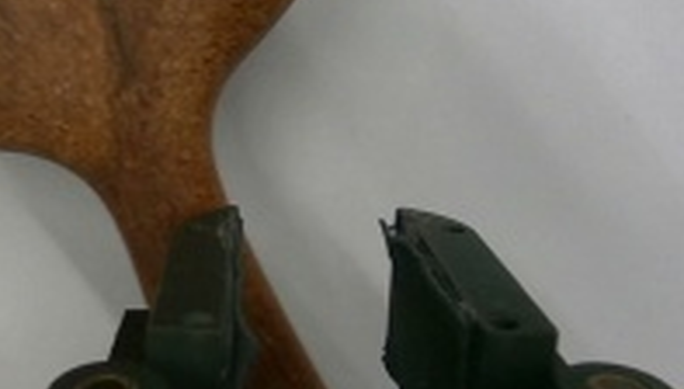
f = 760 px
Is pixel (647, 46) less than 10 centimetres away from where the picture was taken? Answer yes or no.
no

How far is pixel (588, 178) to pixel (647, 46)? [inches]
1.2 inches

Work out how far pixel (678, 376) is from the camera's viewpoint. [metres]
0.156 metres

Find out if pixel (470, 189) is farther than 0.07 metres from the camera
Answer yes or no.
yes

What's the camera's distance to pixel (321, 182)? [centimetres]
14.3 centimetres

